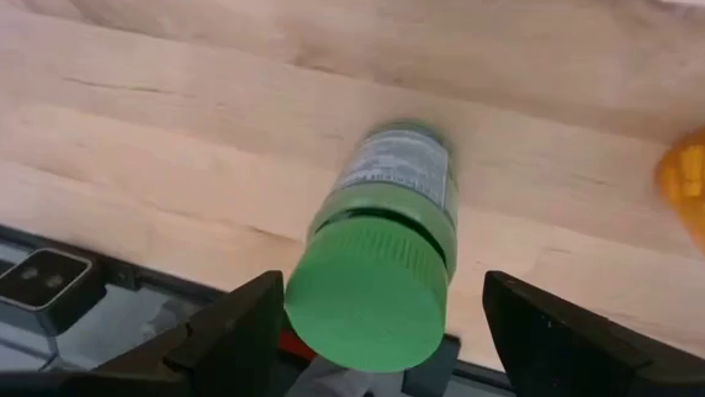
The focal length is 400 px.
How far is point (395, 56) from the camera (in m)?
0.164
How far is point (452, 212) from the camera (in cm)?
14.1
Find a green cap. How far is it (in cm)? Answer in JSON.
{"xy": [366, 296], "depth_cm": 10.4}
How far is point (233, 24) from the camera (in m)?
0.173
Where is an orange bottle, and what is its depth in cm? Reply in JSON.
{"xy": [703, 169], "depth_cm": 14.3}
